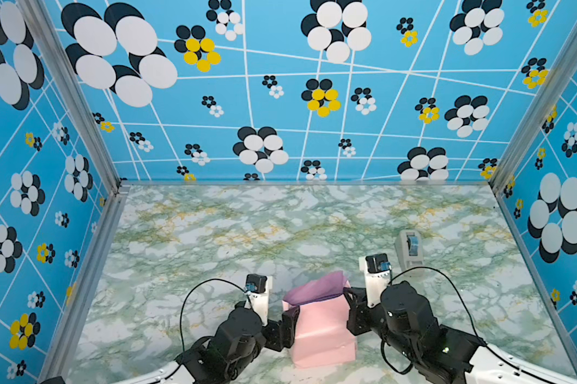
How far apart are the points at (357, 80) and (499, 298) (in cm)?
64.1
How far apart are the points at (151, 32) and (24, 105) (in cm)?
31.9
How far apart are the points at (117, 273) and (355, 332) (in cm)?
64.3
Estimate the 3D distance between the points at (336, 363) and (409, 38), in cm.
75.7
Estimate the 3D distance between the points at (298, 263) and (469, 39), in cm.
67.1
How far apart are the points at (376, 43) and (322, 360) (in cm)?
73.7
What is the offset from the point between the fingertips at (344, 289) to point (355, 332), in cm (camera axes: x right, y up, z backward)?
0.4, -5.9, 9.5
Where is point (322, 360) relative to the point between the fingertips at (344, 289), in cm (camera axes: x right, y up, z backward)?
-3.8, -16.4, -5.5
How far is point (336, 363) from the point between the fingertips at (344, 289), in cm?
18.4
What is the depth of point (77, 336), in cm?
93.0
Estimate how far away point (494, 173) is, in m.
1.231
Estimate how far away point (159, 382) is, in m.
0.558
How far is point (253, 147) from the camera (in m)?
1.175
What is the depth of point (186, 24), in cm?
90.9
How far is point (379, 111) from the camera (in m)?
1.088
